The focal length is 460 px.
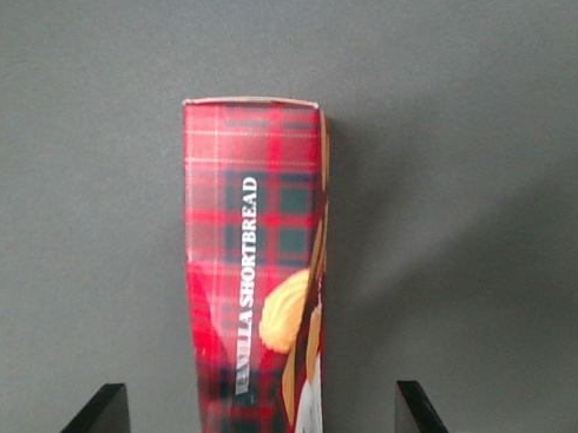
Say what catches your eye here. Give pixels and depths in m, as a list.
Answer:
- slim red plaid cookie box (255, 315): 0.136 m

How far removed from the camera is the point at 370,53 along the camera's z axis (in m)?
0.226

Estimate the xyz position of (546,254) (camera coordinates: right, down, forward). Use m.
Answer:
(0.132, 0.019, 0.231)

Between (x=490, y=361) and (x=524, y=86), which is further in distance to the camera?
(x=490, y=361)

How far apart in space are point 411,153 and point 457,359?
0.113 m

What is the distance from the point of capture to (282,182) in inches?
5.22

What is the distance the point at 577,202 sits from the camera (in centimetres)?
22.6

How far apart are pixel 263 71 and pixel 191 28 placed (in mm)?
42

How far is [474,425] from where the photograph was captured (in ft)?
0.811

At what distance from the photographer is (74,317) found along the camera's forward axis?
0.262m

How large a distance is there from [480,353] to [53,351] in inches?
9.59

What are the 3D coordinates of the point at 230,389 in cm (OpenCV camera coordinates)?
(-1.8, 5.3, 13.8)

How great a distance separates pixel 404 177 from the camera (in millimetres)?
233

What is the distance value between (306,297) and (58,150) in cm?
17.9

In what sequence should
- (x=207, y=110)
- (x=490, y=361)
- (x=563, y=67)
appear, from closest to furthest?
1. (x=207, y=110)
2. (x=563, y=67)
3. (x=490, y=361)

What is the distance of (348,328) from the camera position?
0.808 feet

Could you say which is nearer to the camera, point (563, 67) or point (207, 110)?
point (207, 110)

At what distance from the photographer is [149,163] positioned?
0.803 ft
